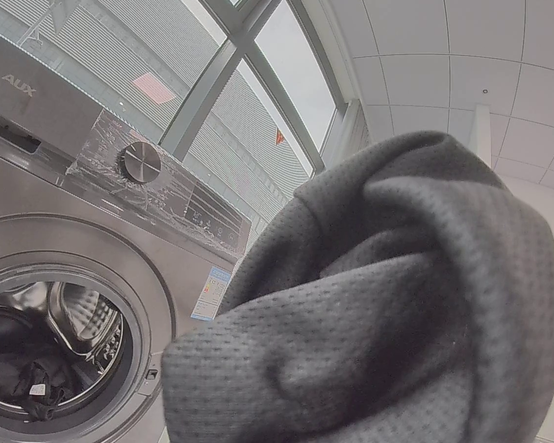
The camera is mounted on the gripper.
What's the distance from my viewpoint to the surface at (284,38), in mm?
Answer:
1744
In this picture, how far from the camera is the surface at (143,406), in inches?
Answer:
14.7
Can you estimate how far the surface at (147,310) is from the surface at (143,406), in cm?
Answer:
21.8
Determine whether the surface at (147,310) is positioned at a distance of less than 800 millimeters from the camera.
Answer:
Yes.
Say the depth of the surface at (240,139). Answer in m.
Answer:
1.601
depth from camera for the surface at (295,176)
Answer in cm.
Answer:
228.3
